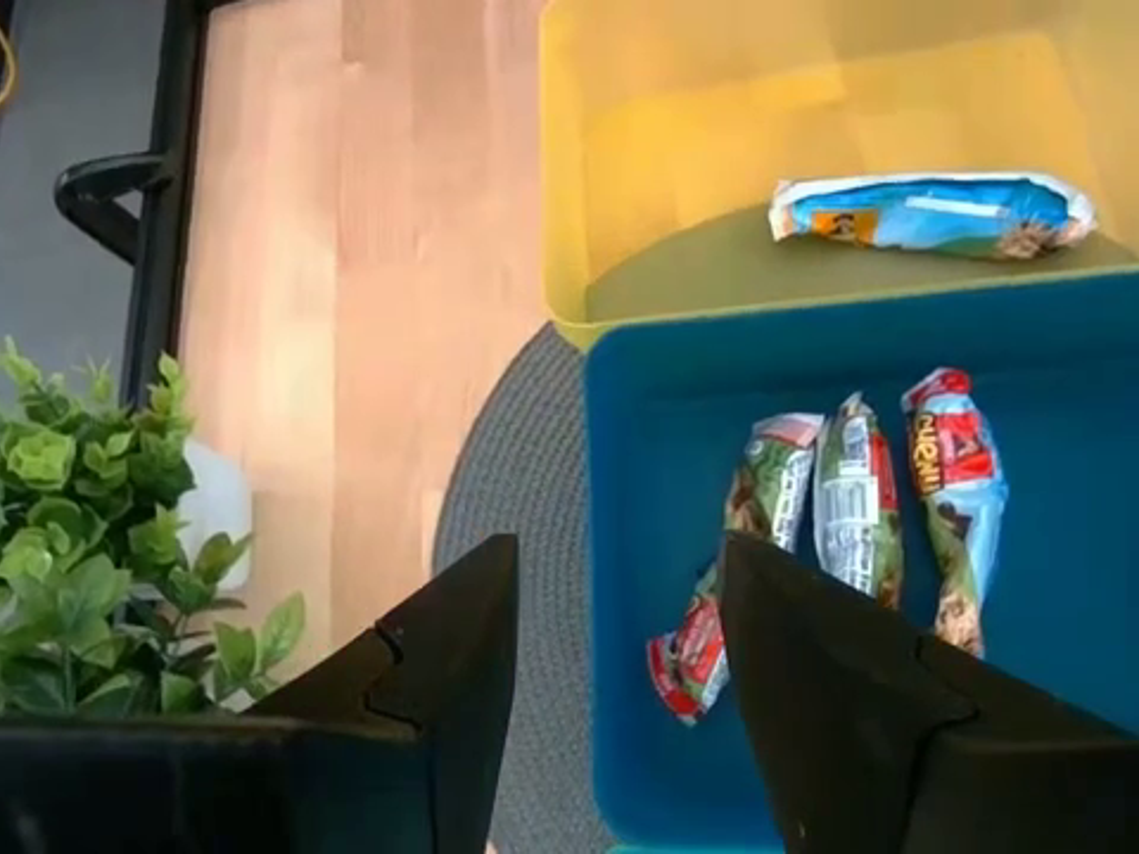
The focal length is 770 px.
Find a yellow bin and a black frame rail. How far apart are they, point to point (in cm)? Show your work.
Yellow bin: at (710, 96), depth ≈ 41.3 cm
Black frame rail: at (145, 238), depth ≈ 46.2 cm
Offset in the image plane ≈ 33.6 cm
Depth offset = 46.2 − 41.3 = 4.9 cm
Total distance = √(offset in the image plane² + depth offset²) = √(33.6² + 4.9²) = 34.0 cm
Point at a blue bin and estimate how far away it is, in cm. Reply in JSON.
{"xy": [1121, 364], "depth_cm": 31.9}
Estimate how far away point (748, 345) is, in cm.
31.6
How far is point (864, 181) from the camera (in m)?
0.341
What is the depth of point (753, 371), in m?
0.334
